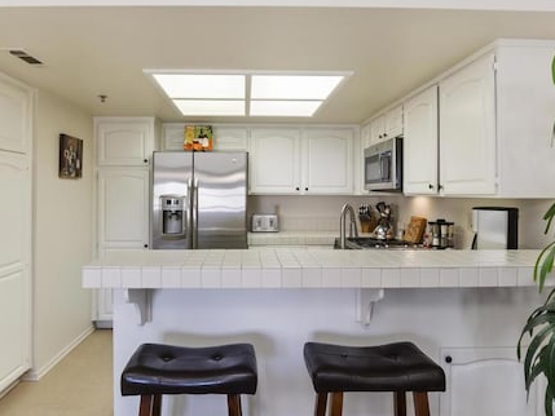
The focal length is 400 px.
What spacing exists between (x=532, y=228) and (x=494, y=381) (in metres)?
0.84

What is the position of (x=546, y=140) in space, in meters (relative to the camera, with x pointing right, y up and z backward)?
(1.29, 0.33, -2.03)

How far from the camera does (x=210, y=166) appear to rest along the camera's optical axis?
3689mm

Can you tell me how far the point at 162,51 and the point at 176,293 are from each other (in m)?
1.22

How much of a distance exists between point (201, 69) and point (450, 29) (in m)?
1.28

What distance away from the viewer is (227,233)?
3.71 meters

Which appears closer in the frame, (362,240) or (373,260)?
(373,260)

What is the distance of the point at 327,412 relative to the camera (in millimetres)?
1895

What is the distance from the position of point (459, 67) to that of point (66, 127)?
9.66 feet

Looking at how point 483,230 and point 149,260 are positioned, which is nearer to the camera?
point 149,260

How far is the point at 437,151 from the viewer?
2.62 metres

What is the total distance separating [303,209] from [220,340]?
9.81 ft

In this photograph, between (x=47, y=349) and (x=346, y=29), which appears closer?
(x=346, y=29)

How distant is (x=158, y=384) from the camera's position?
1377 mm

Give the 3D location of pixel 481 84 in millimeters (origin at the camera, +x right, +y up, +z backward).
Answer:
(1035, 635, -2112)

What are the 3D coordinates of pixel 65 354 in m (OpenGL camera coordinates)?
(-1.76, -1.21, -3.26)

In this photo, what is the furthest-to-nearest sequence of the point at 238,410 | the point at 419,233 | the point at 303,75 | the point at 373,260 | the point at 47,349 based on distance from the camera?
the point at 419,233
the point at 47,349
the point at 303,75
the point at 373,260
the point at 238,410

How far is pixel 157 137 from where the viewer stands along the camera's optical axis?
3.91 metres

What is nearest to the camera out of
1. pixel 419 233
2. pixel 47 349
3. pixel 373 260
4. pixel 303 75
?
pixel 373 260

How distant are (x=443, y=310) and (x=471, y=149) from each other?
2.91ft

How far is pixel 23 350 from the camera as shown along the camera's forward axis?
2.68 m

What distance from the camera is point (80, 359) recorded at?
321 cm

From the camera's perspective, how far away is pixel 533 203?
7.41ft
